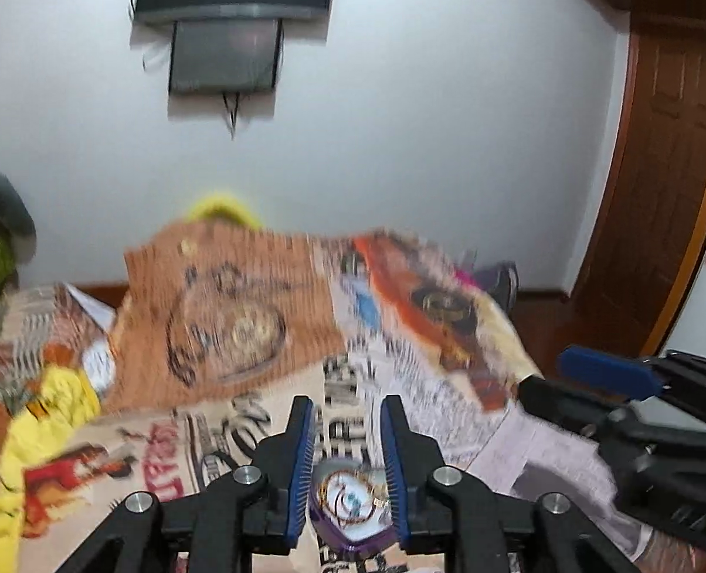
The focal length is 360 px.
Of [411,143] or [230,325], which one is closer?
[230,325]

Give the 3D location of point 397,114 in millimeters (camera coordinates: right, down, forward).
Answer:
(184, -720, 1375)

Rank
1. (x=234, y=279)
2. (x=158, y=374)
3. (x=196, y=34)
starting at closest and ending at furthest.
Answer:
(x=158, y=374) → (x=234, y=279) → (x=196, y=34)

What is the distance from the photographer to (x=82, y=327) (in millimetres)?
727

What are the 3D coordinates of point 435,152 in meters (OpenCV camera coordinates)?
(0.366, -0.602, 1.498)

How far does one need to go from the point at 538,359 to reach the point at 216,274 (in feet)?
5.10

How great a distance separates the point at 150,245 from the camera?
2.029 ft

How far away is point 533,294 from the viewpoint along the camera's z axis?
209.5cm

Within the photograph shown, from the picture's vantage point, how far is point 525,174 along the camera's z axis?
65.48 inches

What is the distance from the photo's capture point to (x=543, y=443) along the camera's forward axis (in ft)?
1.17

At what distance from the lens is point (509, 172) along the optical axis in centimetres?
163.9

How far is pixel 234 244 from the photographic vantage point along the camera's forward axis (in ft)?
2.40

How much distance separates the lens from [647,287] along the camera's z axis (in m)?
1.46

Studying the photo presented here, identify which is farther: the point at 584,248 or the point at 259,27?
the point at 584,248

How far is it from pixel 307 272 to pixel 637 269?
183.4 cm

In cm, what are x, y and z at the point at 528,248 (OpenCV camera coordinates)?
(101.7, -23.8, 191.3)

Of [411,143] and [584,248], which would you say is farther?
[584,248]

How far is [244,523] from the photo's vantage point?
0.06 meters

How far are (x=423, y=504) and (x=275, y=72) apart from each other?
1368 mm

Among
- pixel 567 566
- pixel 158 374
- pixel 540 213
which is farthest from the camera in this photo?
pixel 540 213

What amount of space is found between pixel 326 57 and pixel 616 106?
67.13 inches

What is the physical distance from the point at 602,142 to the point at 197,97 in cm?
216.9

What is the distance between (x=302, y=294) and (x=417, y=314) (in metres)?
0.25
